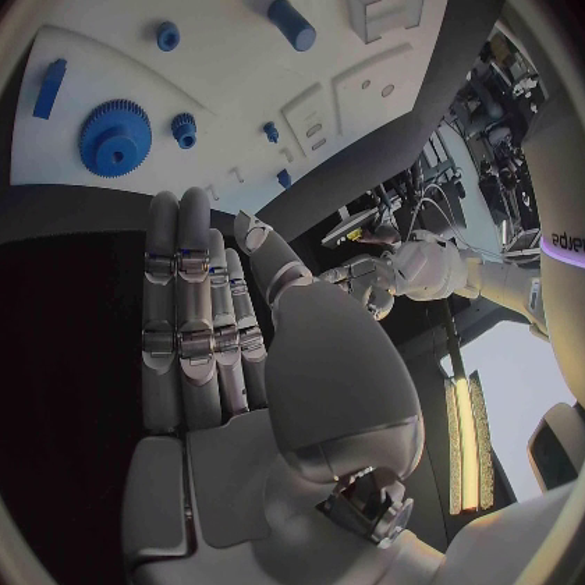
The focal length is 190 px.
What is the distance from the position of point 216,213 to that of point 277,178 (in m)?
0.125

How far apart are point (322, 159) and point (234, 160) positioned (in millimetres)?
175

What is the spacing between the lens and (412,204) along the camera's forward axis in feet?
2.316

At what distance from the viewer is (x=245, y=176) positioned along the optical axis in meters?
0.257

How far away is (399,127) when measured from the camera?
0.305m

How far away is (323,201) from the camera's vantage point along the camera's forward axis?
0.547 metres

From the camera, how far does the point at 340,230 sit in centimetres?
163.5

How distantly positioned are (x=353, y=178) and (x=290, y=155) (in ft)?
0.996

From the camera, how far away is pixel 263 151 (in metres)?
0.227

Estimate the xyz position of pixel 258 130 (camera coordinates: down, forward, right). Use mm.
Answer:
(-153, 188, -38)

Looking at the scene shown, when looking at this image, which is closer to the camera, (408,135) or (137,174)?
(137,174)

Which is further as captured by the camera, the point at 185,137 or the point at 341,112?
the point at 341,112

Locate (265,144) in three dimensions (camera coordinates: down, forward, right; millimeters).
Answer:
(-156, 216, -34)

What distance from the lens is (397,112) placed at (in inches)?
9.60

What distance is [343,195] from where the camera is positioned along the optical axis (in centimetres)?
57.6

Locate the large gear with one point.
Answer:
[113,141]

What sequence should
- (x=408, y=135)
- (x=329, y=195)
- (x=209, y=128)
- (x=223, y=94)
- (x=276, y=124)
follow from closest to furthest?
(x=223, y=94), (x=209, y=128), (x=276, y=124), (x=408, y=135), (x=329, y=195)

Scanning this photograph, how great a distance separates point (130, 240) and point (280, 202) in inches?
12.37
